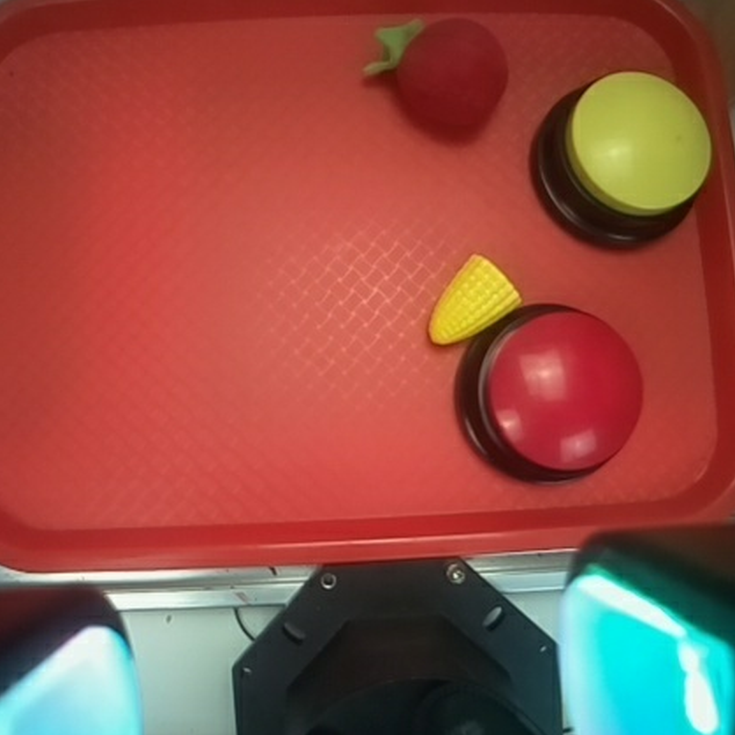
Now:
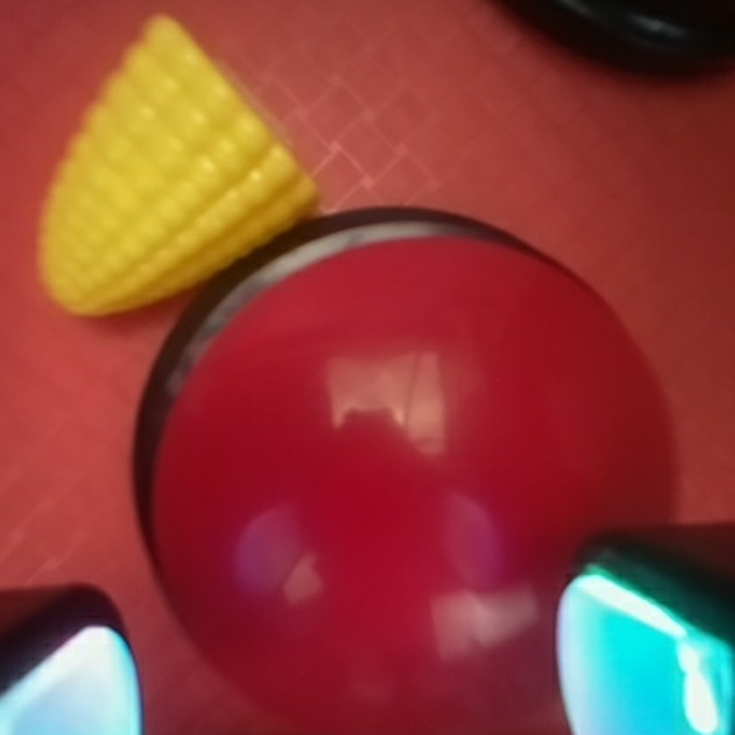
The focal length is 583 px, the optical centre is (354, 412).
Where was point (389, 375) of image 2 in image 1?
[553, 349]
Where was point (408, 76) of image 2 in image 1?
[538, 259]
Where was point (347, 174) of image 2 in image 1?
[520, 293]
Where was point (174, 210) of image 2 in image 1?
[484, 309]
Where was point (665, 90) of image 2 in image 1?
[629, 253]
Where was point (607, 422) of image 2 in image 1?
[614, 360]
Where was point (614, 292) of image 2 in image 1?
[617, 327]
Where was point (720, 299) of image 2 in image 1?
[659, 326]
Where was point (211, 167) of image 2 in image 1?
[496, 297]
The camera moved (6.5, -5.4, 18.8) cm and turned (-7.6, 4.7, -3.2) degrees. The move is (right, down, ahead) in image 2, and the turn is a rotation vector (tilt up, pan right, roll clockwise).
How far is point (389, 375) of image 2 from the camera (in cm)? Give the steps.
Match in image 1: (553, 349)
Lens distortion: small
Without the rotation = (553, 349) rotated by (7.6, -4.7, 3.2) degrees = (510, 282)
Shift in x = 510 − 389 = 121 px
Pixels from centre = 510 − 354 = 156 px
Depth = (focal length × move right − pixels from centre × move ahead) / shift = (583 × 6.5 − 156 × 18.8) / 121 = (3789.5 − 2932.8) / 121 = 856.7 / 121 = 7.1 cm
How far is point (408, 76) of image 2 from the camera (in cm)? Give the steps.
Match in image 1: (538, 259)
Lens distortion: too large to triangulate
Depth by eye ≈ 9.8 cm
